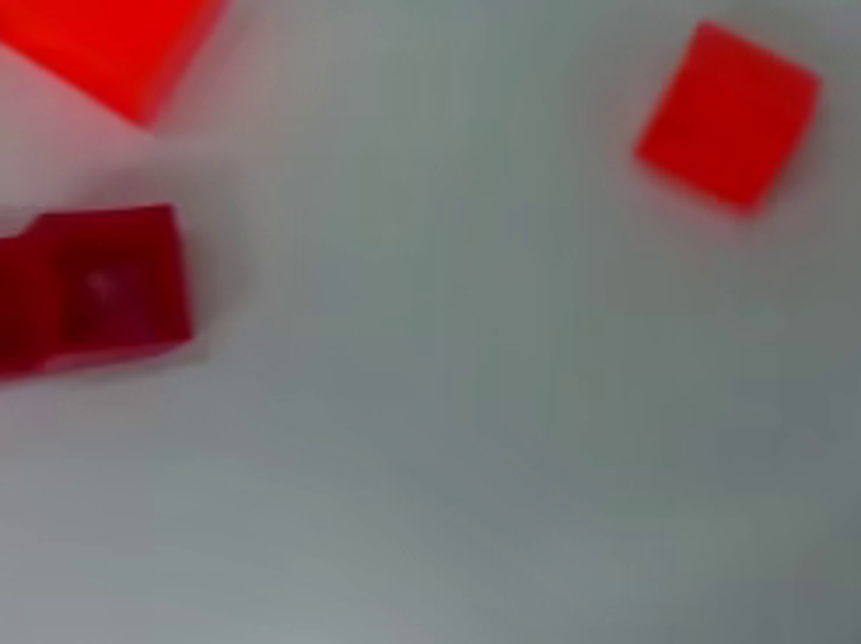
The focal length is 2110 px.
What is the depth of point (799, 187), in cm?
25.2
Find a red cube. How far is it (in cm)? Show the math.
Position in the image: (736, 113)
Edges: (697, 188), (765, 53)
Apparent size = √((765 − 697)² + (188 − 53)²) = 151 px
Real size ≈ 1.7 cm
Distance from the camera = focal length × real size ÷ apparent size = 2110 × 1.7 ÷ 151 = 23.8 cm
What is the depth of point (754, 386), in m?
0.25
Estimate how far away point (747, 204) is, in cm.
24.4
